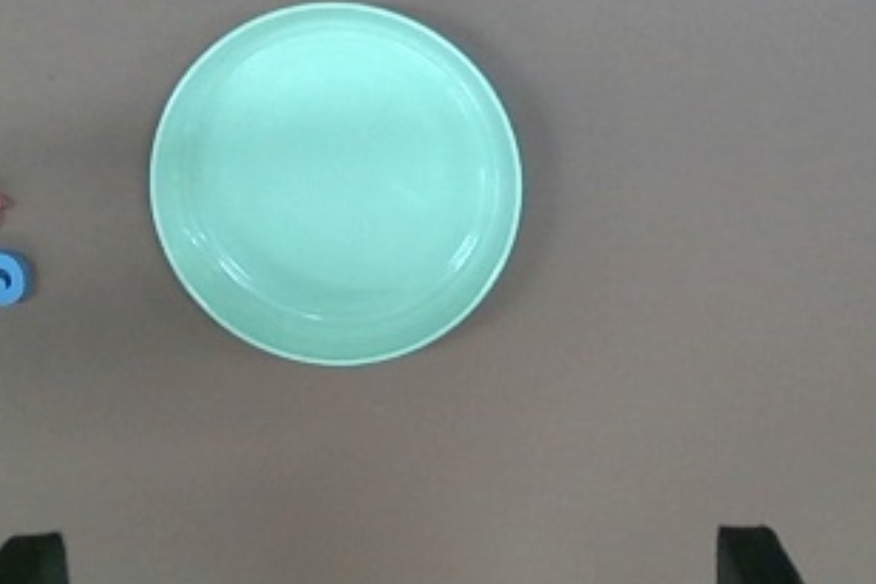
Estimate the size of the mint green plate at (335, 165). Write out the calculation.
True size ≈ 19.7 cm
Edge pixels: (151, 184), (520, 184)
Apparent size = 520 - 151 = 369 px
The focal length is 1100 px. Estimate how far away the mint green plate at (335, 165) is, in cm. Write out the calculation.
Depth = focal length · true size / apparent size = 1100 · 19.7 / 369 = 58.7 cm
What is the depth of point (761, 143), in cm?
60.7
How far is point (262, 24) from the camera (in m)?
0.574
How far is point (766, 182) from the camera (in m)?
0.611
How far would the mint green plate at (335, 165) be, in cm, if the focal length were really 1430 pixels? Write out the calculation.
Depth = focal length · true size / apparent size = 1430 · 19.7 / 369 = 76.3 cm
